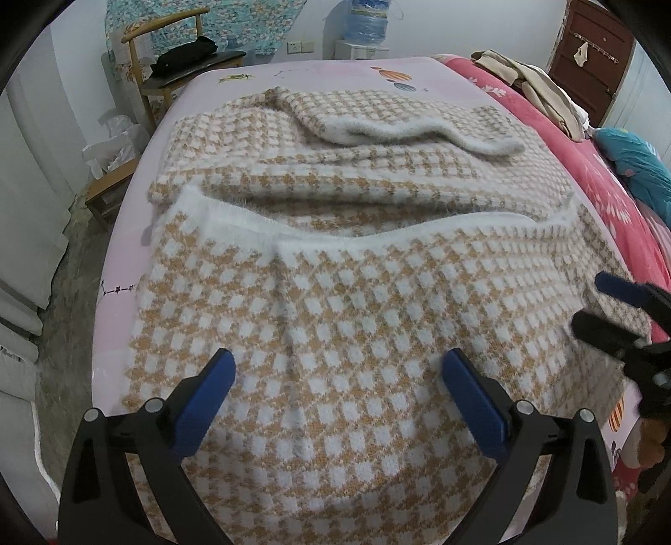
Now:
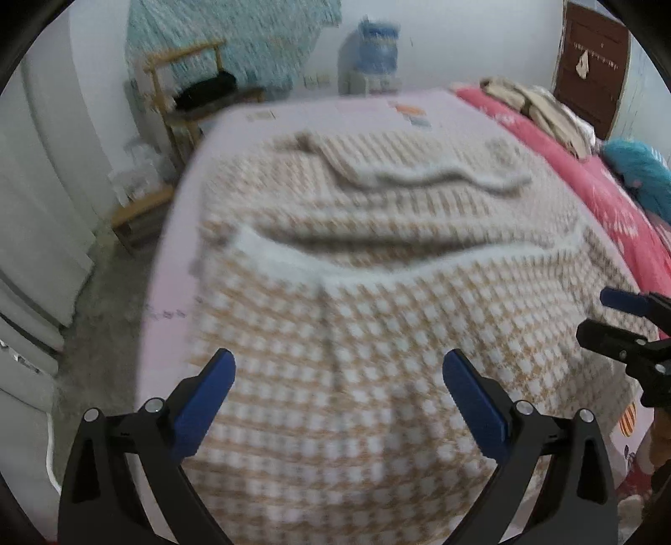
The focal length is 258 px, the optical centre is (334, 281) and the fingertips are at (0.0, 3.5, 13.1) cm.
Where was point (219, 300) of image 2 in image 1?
[156, 272]
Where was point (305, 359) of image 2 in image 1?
[255, 339]
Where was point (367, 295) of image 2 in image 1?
[328, 264]
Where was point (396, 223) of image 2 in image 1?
[367, 179]
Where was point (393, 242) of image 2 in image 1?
[362, 201]
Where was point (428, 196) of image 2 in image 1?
[407, 154]
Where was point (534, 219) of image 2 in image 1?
[525, 189]
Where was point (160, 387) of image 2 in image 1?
[109, 371]
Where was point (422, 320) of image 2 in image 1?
[393, 297]
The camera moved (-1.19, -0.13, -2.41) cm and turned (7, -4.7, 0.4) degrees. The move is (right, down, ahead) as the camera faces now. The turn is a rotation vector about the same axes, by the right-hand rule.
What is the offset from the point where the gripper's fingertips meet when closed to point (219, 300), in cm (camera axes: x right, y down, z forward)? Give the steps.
Same point in image 1: (156, 272)
Lens distortion: too large to triangulate
Estimated depth ≈ 13.2 cm
Right of the camera ≈ -6.4 cm
Down from the camera ≈ 1.0 cm
Offset = (right, down, depth) - fingertips = (-6.4, 1.0, 13.2) - (0.0, 3.5, 13.1) = (-6.4, -2.5, 0.1) cm
Between the fingers? no
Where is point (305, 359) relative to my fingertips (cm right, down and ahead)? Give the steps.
Same point in image 1: (255, 339)
Lens distortion: too large to triangulate
Estimated depth ≈ 14.4 cm
Right of the camera ≈ -1.7 cm
Down from the camera ≈ 4.5 cm
Offset = (right, down, depth) - fingertips = (-1.7, 4.5, 14.4) - (0.0, 3.5, 13.1) = (-1.7, 1.0, 1.3) cm
Between the fingers? maybe
